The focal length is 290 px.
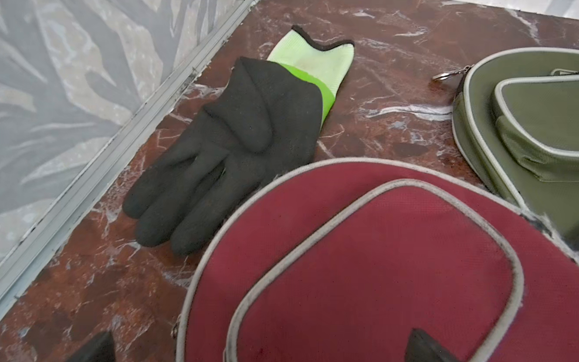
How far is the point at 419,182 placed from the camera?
0.577ft

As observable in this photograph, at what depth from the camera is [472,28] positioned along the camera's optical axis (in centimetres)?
33.6

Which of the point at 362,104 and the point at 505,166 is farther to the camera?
the point at 362,104

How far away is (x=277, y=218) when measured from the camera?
0.545 ft

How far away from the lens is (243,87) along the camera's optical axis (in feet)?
0.810

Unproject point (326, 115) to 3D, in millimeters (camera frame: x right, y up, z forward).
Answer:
(31, 54, 262)

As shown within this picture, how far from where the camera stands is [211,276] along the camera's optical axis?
5.81 inches

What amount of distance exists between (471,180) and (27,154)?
0.356 meters

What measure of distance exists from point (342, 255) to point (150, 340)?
119 mm

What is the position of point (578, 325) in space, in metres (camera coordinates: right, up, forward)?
(0.127, -0.060, 0.144)

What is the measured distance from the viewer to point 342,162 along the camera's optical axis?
7.51 inches

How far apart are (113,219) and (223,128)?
0.103 metres

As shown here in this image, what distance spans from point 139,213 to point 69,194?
0.137 meters

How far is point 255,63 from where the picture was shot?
26.7 centimetres

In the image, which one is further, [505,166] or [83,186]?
[83,186]

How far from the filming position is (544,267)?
158 mm

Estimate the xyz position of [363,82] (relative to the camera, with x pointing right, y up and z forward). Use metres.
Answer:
(0.068, 0.087, 0.287)

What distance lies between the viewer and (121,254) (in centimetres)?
18.9

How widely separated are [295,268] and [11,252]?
0.264 m

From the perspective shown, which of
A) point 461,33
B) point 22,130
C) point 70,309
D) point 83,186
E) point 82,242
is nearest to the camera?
point 70,309

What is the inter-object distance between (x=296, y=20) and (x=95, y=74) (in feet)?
0.734

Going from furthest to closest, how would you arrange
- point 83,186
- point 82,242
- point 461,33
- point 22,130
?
point 461,33 → point 83,186 → point 22,130 → point 82,242

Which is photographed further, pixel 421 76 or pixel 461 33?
pixel 461 33
